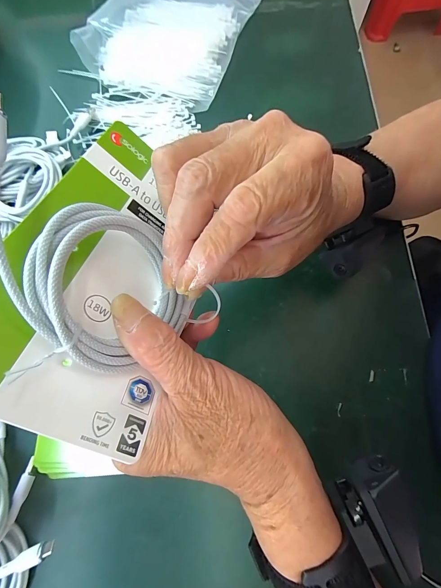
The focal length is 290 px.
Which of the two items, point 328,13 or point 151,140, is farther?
point 328,13

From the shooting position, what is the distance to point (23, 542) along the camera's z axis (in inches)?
8.33

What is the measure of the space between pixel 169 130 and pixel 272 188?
0.884 feet

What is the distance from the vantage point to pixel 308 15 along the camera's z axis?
16.64 inches

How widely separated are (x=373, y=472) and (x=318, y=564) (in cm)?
5.9

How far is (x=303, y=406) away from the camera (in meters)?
0.263

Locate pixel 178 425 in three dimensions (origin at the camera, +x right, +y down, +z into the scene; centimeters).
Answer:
(-2.1, 6.6, 14.0)

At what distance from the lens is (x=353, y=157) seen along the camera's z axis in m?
0.235

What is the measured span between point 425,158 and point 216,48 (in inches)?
11.08

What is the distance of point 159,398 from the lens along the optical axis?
14.9cm

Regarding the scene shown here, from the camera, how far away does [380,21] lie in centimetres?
135.9

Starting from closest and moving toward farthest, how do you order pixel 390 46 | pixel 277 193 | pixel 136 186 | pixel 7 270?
pixel 7 270
pixel 277 193
pixel 136 186
pixel 390 46

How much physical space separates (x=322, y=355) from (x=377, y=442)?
0.084 m

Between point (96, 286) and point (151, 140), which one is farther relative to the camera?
point (151, 140)

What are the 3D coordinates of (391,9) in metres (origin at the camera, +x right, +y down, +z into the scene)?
(0.703, -1.168, 1.333)

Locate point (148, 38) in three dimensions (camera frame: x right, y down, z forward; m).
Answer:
(-0.092, -0.318, 0.387)

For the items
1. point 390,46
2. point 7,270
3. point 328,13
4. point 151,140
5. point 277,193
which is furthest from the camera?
point 390,46

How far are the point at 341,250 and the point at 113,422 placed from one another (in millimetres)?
218

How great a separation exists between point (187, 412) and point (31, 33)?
56.6 cm

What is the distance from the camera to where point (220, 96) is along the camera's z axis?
36.3cm

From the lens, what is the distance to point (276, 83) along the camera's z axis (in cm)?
39.1

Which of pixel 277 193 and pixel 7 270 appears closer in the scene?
pixel 7 270

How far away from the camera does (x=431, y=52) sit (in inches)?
57.79
